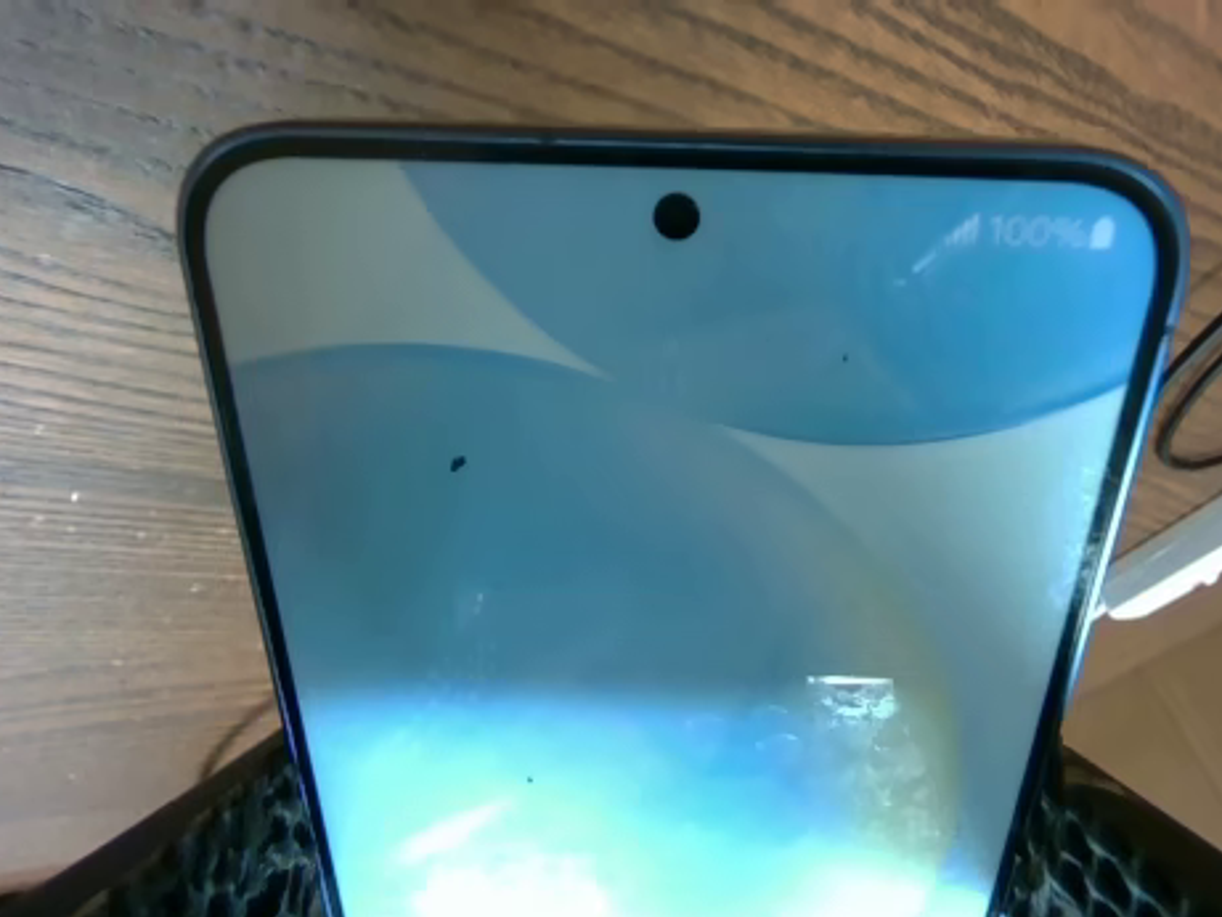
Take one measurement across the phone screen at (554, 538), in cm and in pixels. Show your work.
True size: about 7.5 cm
Endpoints: (245, 538), (1114, 538)
Apparent size = 1114 - 245 = 869 px
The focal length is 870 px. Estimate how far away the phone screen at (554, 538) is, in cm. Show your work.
Distance = focal length * true size / apparent size = 870 * 7.5 / 869 = 7.5 cm
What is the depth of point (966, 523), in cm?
7.3
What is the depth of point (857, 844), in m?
0.09
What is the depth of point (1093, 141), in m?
0.20
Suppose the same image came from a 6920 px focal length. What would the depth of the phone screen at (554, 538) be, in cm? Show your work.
Distance = focal length * true size / apparent size = 6920 * 7.5 / 869 = 59.7 cm
